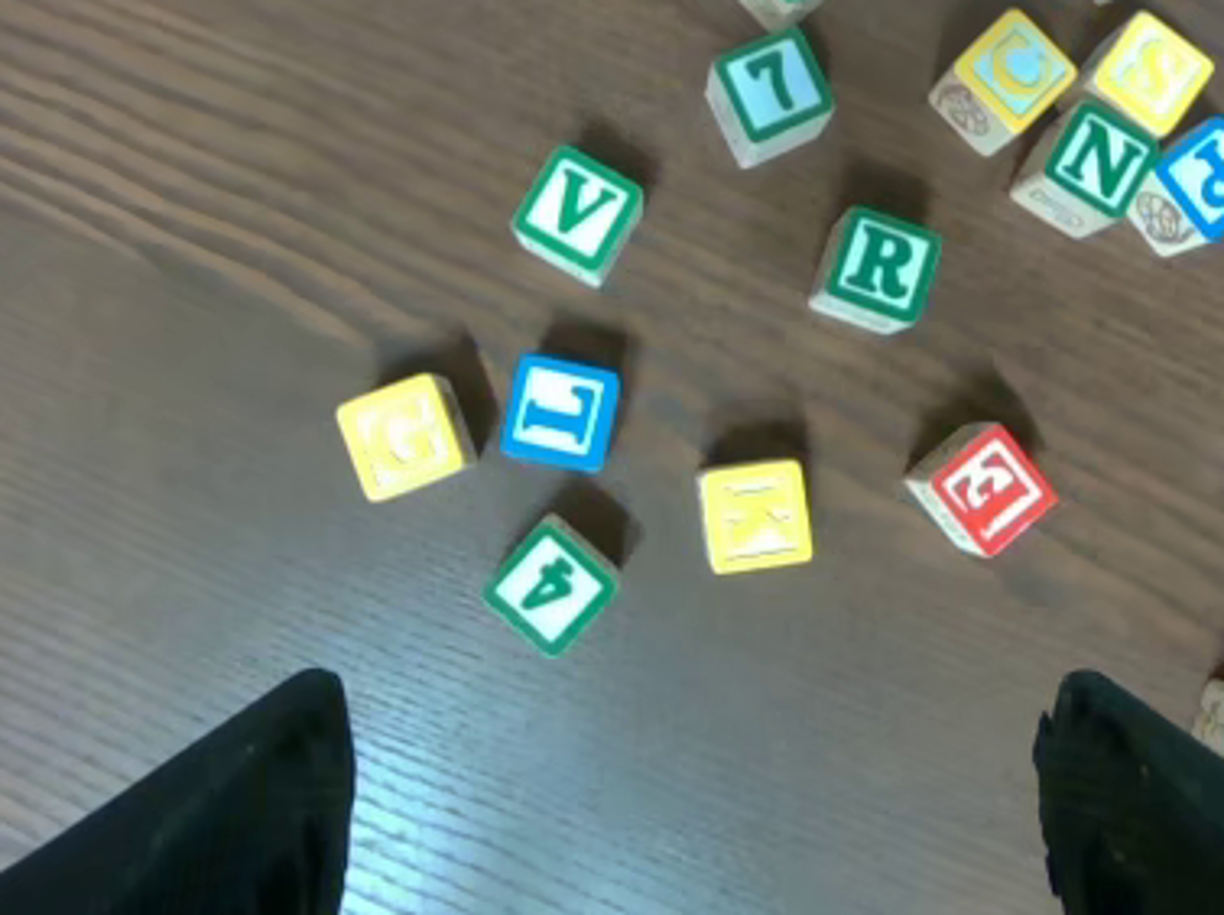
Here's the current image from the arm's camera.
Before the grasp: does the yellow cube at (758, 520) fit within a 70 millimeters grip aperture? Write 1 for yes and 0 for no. 1
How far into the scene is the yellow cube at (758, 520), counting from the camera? Roughly 31.4 centimeters from the viewpoint.
